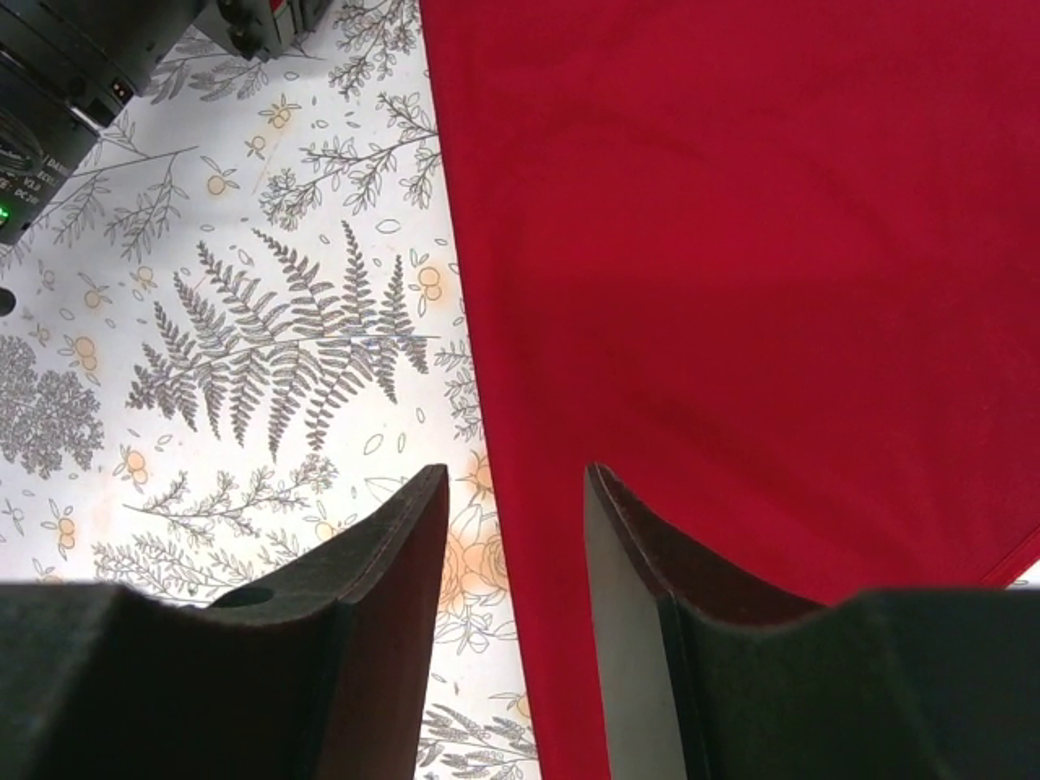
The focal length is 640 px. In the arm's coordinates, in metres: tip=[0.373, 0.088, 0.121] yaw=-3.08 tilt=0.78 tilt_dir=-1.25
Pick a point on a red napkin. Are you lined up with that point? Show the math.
Red napkin: at (749, 220)
Where the gripper would land, going straight down: (584, 414)
Gap right in the image ≈ 0.059 m
Gap up in the image ≈ 0.073 m
Image right, in the arm's axes = (cos(yaw), sin(yaw)) = (cos(-3.08), sin(-3.08)) = (-0.998, -0.062)
Image up, in the arm's axes = (-sin(yaw), cos(yaw)) = (0.062, -0.998)
Move = gap right * image right + gap up * image up = 0.059 * (-0.998, -0.062) + 0.073 * (0.062, -0.998) = (-0.054, -0.077) m
Goal = tip + move = (0.373, 0.088) + (-0.054, -0.077) = (0.319, 0.011) m
Length of the move = sqrt((-0.054)^2 + (-0.077)^2) = 0.094 m
Lined up (within 0.02 m)? 0.094 >= 0.02, so no
